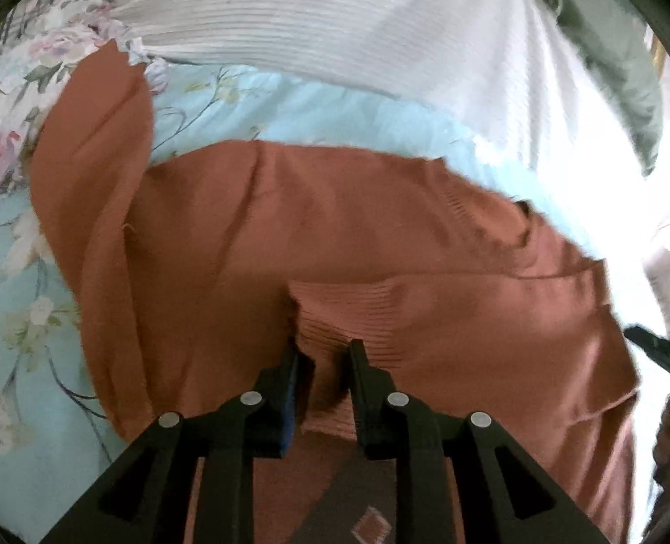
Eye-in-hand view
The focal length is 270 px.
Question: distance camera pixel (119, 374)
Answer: 9.4 centimetres

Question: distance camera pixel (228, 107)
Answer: 21.5 centimetres

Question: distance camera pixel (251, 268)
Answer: 14.4 centimetres

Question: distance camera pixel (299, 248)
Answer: 16.0 centimetres

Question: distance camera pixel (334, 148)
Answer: 21.2 centimetres

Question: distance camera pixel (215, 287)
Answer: 13.4 centimetres

